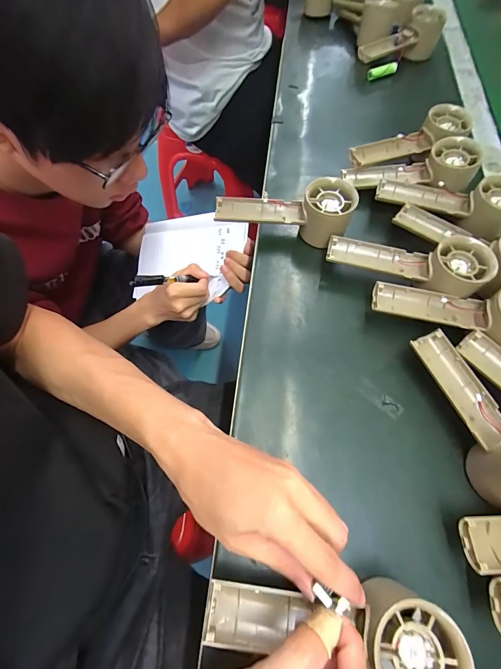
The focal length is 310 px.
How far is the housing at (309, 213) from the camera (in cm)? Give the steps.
Edges: (217, 198), (344, 234)
Actual size across the view ≈ 15.5 cm
Apparent size = √((344 - 217)² + (234 - 198)²) = 132 px
Depth = focal length · actual size / apparent size = 310 · 15.5 / 132 = 36.4 cm
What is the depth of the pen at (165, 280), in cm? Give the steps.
Edges: (130, 284), (197, 278)
Actual size across the view ≈ 10.4 cm
Apparent size = √((197 - 130)² + (284 - 278)²) = 67 px
Depth = focal length · actual size / apparent size = 310 · 10.4 / 67 = 48.1 cm
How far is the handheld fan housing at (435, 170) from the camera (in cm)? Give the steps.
Edges: (342, 171), (478, 171)
Actual size across the view ≈ 17.1 cm
Apparent size = 478 - 342 = 136 px
Depth = focal length · actual size / apparent size = 310 · 17.1 / 136 = 39.0 cm
